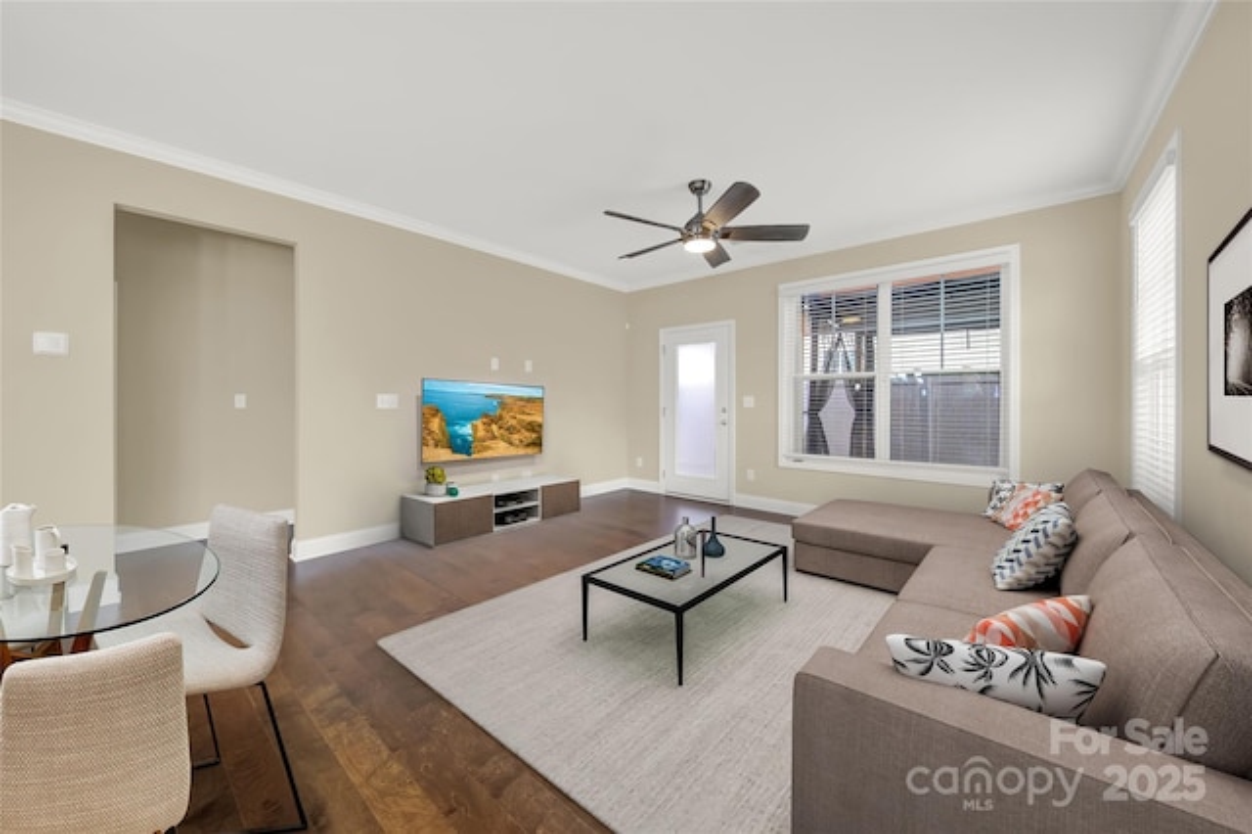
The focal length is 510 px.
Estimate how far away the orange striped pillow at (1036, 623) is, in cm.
139.5
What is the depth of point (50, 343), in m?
2.853
